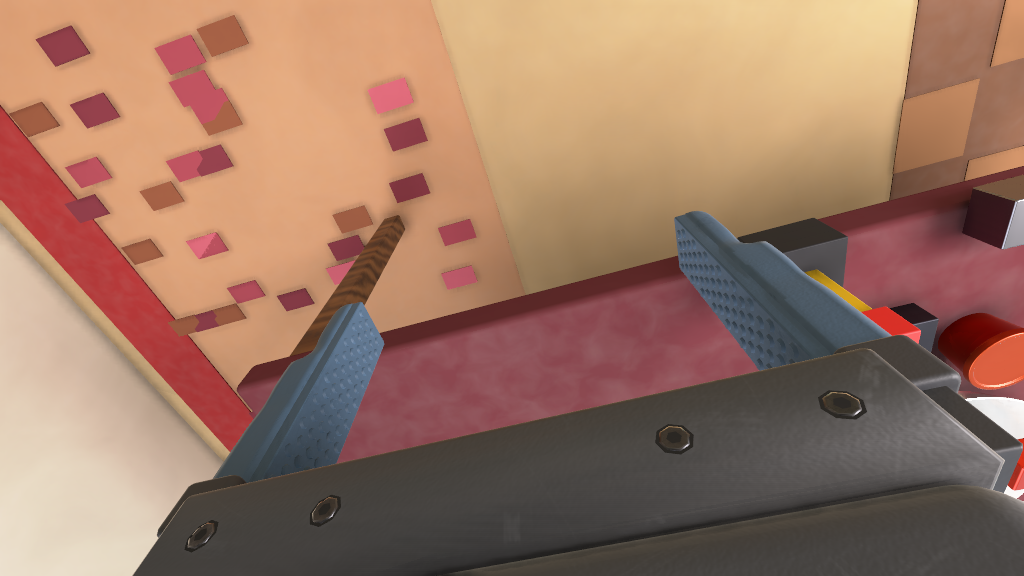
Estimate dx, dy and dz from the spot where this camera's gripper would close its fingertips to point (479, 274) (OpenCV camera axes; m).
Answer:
(-0.104, -0.041, 1.198)

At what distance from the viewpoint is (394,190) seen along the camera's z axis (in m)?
1.208

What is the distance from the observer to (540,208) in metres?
1.251

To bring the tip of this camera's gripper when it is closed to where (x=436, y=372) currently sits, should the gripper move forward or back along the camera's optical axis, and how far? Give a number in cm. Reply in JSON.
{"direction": "forward", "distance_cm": 46.8}

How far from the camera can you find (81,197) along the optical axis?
121.1cm

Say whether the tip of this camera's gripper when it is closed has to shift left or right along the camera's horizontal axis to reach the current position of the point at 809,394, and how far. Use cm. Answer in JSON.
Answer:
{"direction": "right", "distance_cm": 3.7}

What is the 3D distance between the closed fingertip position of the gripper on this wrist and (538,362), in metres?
0.475

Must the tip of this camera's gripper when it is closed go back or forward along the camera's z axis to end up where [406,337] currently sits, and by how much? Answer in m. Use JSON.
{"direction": "forward", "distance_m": 0.462}

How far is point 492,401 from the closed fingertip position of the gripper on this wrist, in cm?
52.7

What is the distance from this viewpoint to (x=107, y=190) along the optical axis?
1202 mm

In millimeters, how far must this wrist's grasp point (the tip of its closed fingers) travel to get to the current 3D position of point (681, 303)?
473

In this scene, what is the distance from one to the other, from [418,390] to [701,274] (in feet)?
1.861

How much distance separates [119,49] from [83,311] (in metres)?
0.870

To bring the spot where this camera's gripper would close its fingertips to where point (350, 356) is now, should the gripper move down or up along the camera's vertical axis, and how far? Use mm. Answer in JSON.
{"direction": "down", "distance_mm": 23}

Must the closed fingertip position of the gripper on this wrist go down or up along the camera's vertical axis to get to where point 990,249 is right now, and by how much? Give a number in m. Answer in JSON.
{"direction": "up", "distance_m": 0.047}

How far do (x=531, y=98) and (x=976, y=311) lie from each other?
0.938 m

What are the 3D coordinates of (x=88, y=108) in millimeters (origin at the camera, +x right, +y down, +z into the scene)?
(-1075, -456, 1092)

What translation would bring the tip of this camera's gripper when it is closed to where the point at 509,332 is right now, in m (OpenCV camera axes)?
(-0.006, 0.062, 0.435)

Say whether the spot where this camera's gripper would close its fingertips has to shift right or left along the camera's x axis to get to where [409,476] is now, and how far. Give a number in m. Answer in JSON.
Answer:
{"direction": "left", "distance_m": 0.017}

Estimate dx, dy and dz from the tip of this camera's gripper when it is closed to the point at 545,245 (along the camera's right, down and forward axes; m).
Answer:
(0.100, -0.128, 1.157)
